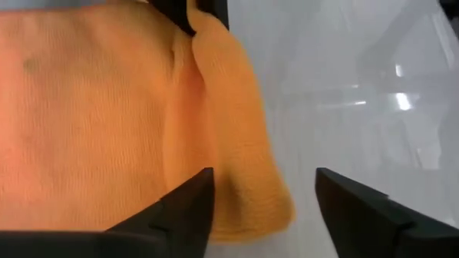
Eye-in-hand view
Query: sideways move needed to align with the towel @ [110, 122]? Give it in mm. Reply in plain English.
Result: Seen from the wrist camera, the towel @ [110, 122] is offset from the fingertips by 87 mm to the left.
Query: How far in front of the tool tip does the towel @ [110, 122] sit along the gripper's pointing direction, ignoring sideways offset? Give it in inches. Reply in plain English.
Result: Projected onto the approach axis, the distance from the fingertips to the towel @ [110, 122] comes to 1.6 in.
